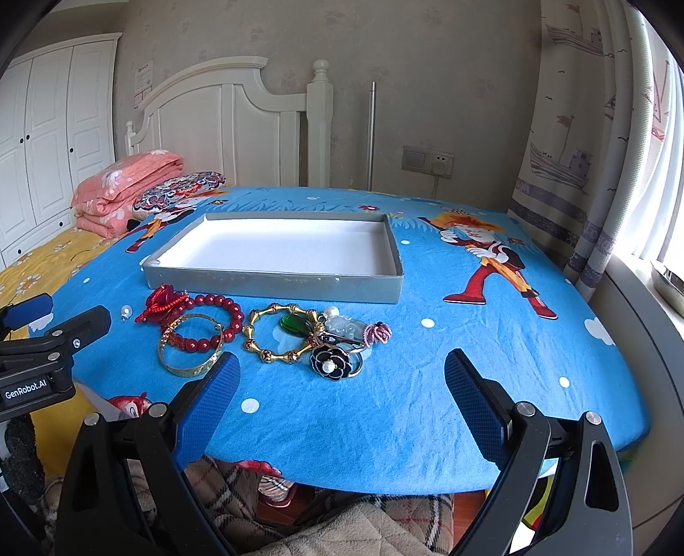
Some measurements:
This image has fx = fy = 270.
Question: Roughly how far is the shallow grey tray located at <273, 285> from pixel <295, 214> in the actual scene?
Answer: about 17.3 centimeters

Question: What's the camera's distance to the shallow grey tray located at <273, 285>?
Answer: about 25.2 centimeters

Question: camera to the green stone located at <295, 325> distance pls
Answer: about 22.6 centimeters

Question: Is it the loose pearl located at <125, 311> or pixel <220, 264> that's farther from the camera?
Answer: pixel <220, 264>

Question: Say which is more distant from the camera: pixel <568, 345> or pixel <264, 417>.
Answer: pixel <568, 345>

